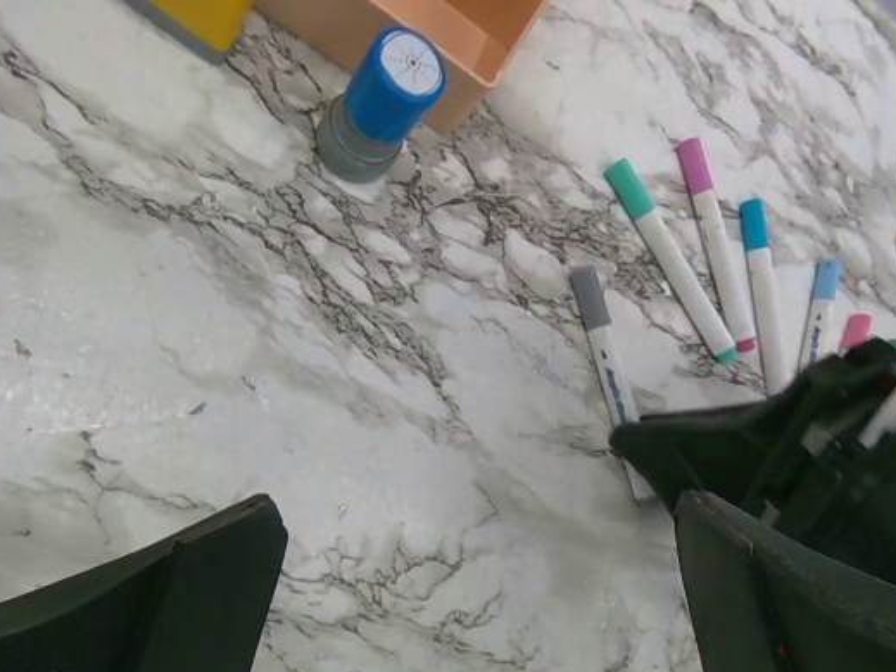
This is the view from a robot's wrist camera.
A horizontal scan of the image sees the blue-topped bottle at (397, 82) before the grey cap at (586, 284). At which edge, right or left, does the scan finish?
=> Right
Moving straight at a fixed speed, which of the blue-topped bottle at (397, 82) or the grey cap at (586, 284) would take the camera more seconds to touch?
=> The grey cap
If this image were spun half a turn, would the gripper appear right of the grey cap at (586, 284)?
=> Yes
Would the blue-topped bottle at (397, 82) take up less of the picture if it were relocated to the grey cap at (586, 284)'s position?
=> Yes
